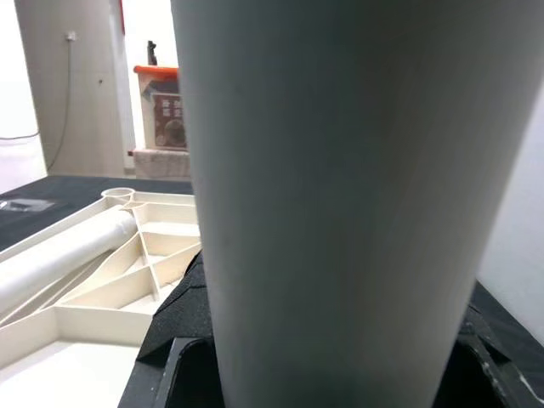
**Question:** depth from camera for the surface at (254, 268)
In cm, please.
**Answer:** Maybe 5cm.

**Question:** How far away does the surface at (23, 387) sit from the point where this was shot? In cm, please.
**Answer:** 25cm, roughly.

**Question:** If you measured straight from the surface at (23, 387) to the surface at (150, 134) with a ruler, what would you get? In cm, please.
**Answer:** About 94cm.

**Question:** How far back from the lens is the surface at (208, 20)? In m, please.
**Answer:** It's roughly 0.04m from the lens.

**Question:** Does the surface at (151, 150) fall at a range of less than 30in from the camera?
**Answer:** Nope

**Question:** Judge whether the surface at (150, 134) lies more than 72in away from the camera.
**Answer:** Nope

